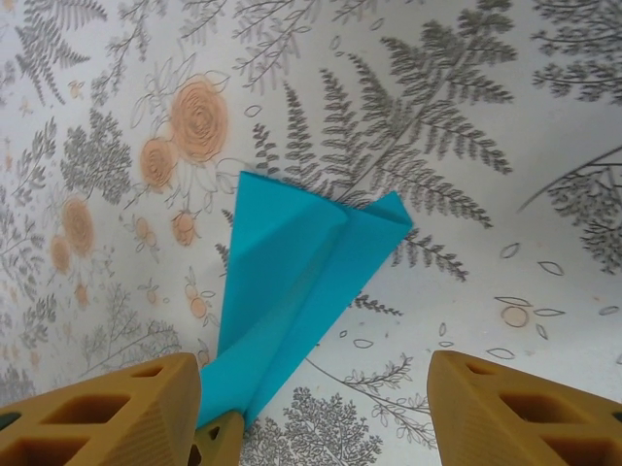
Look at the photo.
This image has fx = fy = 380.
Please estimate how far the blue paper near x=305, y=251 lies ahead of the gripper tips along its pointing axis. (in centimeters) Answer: approximately 7.2 centimeters
